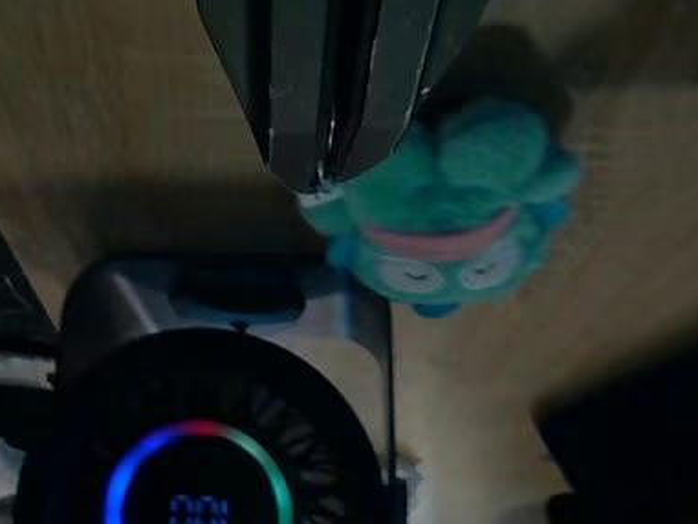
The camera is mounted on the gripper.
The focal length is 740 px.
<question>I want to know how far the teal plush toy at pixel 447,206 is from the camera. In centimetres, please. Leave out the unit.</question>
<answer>27.3</answer>
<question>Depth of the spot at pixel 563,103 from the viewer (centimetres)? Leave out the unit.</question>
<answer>29.5</answer>
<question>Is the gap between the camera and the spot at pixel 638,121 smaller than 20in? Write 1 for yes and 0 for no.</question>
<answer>1</answer>
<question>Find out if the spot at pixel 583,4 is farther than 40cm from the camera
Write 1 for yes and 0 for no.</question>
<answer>0</answer>
